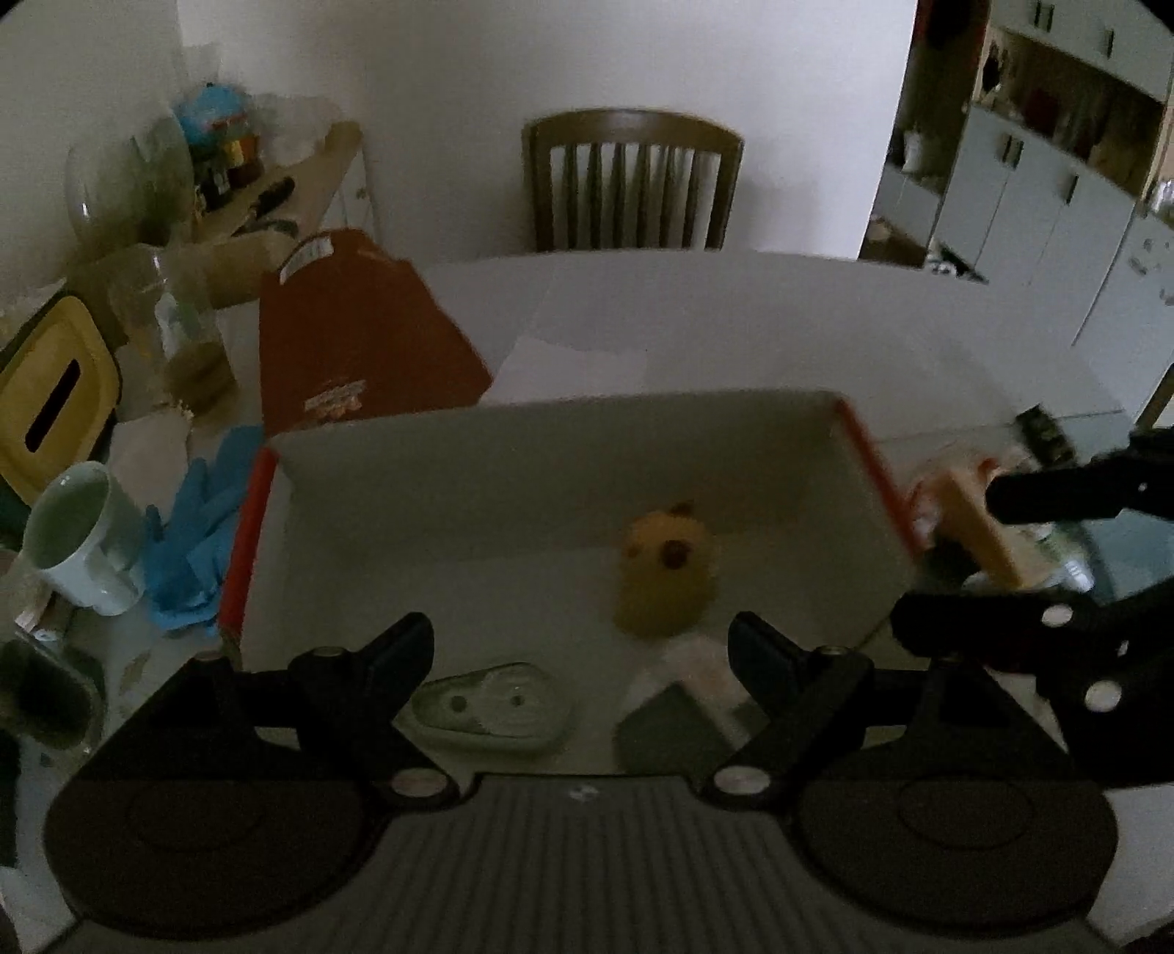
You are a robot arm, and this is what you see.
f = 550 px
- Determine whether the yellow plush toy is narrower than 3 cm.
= No.
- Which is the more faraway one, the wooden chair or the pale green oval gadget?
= wooden chair
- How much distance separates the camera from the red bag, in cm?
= 37.6
